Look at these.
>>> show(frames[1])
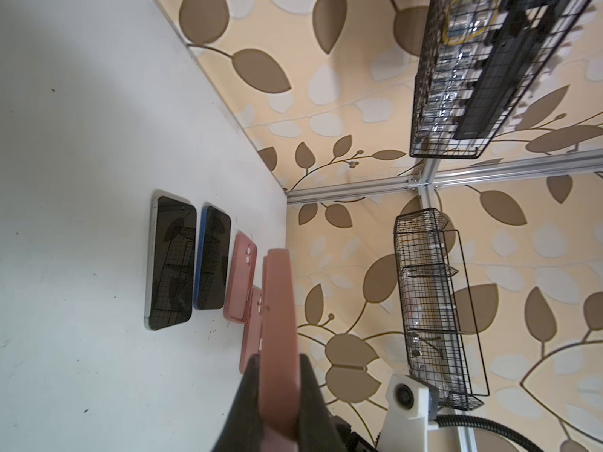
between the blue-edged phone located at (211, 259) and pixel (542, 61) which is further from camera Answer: blue-edged phone located at (211, 259)
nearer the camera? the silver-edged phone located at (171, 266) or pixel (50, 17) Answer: pixel (50, 17)
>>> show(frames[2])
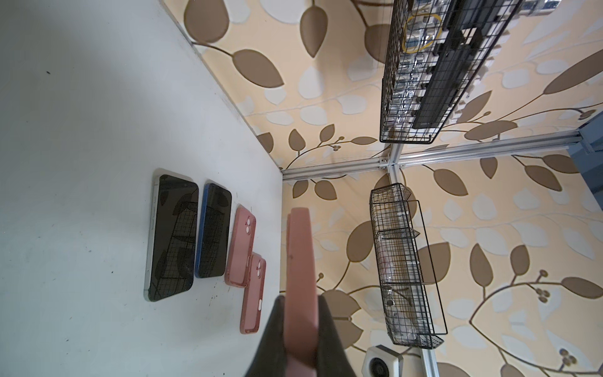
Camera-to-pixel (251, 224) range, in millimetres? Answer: 505
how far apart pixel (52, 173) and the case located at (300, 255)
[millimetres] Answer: 234
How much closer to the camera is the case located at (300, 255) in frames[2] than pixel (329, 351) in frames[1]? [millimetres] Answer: 618
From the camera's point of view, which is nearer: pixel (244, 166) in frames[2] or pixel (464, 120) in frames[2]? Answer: pixel (244, 166) in frames[2]
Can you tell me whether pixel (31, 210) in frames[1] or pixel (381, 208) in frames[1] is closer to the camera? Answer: pixel (31, 210) in frames[1]
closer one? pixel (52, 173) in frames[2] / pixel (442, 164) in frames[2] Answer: pixel (52, 173) in frames[2]
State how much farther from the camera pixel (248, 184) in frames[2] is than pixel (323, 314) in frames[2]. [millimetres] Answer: 445
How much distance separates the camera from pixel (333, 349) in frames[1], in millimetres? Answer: 702
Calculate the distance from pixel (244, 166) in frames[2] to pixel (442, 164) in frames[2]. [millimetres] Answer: 671
